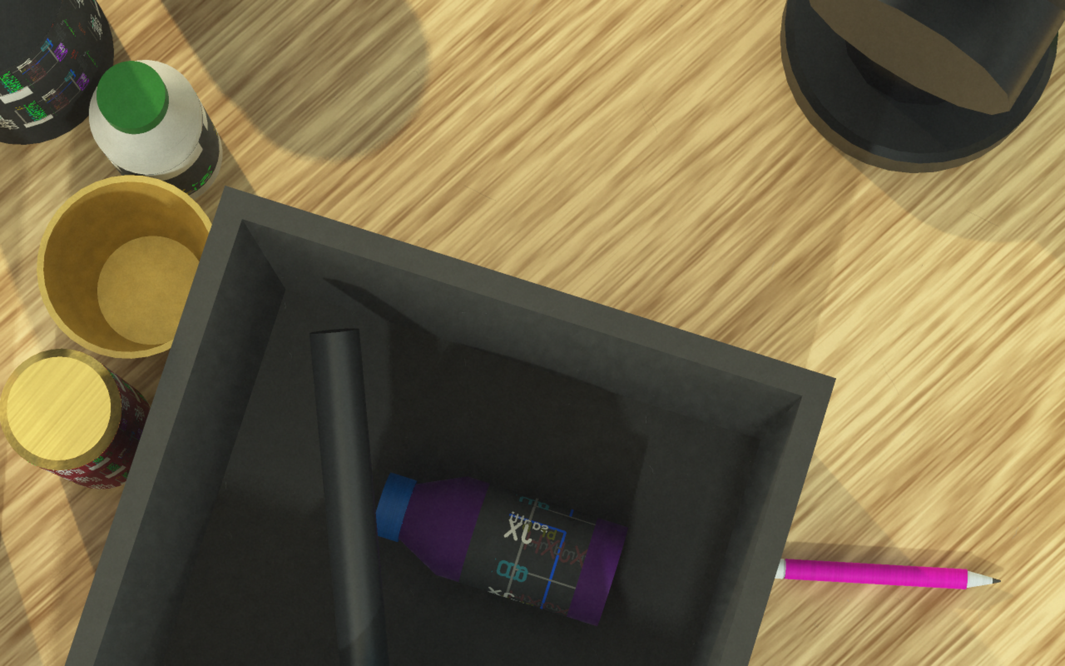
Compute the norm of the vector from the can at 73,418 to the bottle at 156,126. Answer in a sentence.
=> They're about 0.13 m apart.
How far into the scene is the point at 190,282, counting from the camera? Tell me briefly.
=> Estimated at 1.42 m.
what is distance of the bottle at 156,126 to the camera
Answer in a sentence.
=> It's roughly 1.30 m from the lens.
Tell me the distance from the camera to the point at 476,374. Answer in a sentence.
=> I'd say 1.42 m.
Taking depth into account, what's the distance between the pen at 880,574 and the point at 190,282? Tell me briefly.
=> ~0.36 m
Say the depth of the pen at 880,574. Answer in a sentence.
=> I'd say 1.40 m.
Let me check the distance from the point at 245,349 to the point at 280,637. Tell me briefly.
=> Approximately 0.15 m.
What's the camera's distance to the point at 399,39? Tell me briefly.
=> Depth: 1.44 m.
